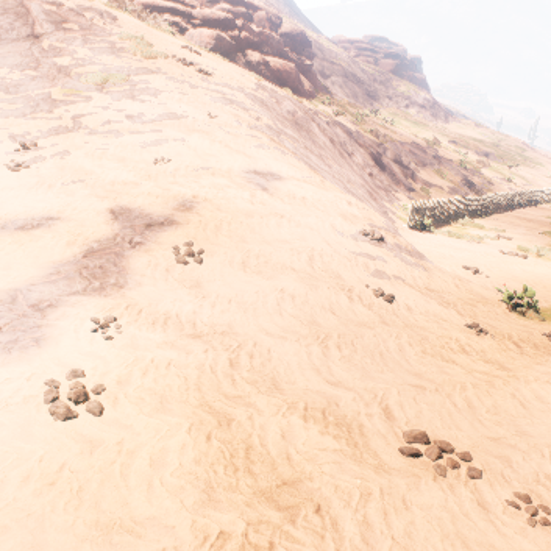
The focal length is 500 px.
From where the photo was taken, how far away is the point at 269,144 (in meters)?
15.3

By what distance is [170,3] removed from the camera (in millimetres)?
28999

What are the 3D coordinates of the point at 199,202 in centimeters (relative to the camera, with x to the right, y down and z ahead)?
(-168, -153, 1106)

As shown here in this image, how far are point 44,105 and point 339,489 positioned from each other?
1435 centimetres

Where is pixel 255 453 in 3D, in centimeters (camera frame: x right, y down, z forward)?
(-21, 177, 474)

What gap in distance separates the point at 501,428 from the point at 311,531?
10.9 ft

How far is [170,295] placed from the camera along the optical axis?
768 centimetres

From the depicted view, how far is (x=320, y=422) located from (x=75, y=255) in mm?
5389

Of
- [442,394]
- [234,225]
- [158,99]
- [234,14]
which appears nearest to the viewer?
[442,394]

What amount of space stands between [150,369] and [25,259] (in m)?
3.81

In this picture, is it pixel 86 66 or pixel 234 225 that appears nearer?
pixel 234 225

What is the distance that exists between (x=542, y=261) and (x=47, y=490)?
16908 mm

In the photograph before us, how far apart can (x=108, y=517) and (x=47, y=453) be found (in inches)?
40.3

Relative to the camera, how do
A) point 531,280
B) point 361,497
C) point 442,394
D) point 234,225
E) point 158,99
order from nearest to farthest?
1. point 361,497
2. point 442,394
3. point 234,225
4. point 531,280
5. point 158,99

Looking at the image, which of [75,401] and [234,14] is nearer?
[75,401]

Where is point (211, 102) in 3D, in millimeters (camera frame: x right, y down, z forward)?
(-2062, -5339, 16505)

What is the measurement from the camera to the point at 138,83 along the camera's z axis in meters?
16.2

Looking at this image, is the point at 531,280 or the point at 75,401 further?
the point at 531,280

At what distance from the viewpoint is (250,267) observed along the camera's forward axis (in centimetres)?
894

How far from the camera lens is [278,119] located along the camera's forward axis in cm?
1873

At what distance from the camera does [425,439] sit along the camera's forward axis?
5.36 m

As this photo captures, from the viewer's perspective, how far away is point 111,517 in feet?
12.2

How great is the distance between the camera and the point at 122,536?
357 centimetres
